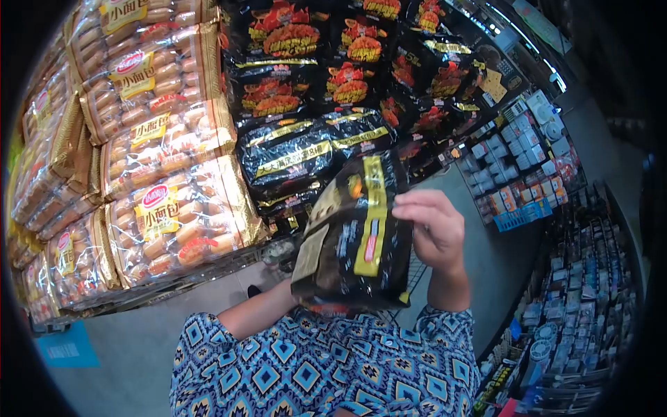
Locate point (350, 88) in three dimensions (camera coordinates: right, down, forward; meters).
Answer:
(0.053, -0.323, 0.510)

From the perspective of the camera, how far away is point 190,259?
0.34 meters

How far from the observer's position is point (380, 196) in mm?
275

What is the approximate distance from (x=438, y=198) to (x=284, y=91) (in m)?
0.39

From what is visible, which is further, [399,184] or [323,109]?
[323,109]

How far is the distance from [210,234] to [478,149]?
2.76 metres

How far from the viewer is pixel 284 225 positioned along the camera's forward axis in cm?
65.8

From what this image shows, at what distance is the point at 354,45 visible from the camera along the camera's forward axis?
39.8 centimetres

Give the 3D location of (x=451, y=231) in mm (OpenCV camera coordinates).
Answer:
(133, 26, 209)

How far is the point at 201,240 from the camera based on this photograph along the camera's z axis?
0.35 m

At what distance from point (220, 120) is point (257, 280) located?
1209mm

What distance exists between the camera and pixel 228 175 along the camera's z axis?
390 mm

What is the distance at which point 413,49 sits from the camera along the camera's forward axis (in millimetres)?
389

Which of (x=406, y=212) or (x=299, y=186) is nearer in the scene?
(x=406, y=212)

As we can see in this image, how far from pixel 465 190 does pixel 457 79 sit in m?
2.39

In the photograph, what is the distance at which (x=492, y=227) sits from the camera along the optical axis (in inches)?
85.93

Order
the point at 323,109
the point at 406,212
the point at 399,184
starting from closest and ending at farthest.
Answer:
1. the point at 406,212
2. the point at 399,184
3. the point at 323,109

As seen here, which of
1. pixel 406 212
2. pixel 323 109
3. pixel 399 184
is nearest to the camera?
pixel 406 212

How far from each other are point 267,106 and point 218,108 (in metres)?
0.11

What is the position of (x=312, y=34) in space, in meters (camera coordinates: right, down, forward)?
(-0.037, -0.343, 0.319)

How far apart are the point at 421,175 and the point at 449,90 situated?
1.678 feet

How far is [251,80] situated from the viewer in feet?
1.13
